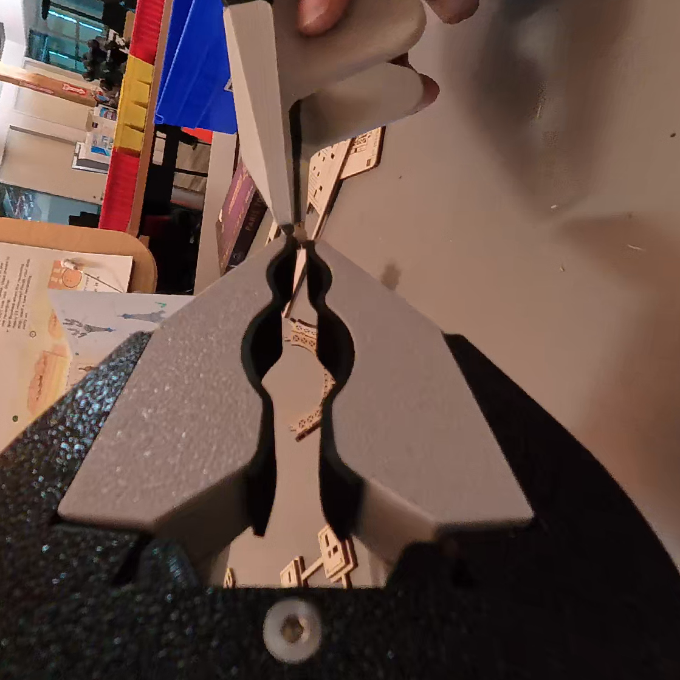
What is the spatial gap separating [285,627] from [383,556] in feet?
0.088

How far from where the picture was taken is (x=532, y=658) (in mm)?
53

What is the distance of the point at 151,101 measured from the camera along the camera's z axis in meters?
1.751

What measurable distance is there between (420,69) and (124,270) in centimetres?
35.5

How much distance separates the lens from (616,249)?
151 millimetres

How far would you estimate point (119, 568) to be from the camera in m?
0.060

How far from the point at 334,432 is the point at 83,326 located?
16.99 inches

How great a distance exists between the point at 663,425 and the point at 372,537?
0.329 ft

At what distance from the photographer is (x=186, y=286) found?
2104 millimetres

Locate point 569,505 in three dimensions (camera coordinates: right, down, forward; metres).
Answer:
(0.030, 0.022, 0.072)

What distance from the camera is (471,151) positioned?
0.211 metres

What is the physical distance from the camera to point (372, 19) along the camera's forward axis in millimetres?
143

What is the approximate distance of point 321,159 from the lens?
0.337 m

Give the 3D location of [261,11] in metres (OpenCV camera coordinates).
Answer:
(-0.023, -0.097, 0.133)

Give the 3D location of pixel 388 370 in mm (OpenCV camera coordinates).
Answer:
(8, 5, 90)

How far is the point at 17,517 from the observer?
0.208ft
